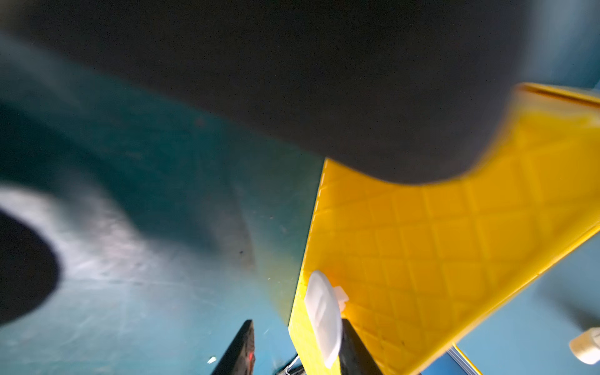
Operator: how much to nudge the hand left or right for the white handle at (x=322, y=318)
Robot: Right 12mm.
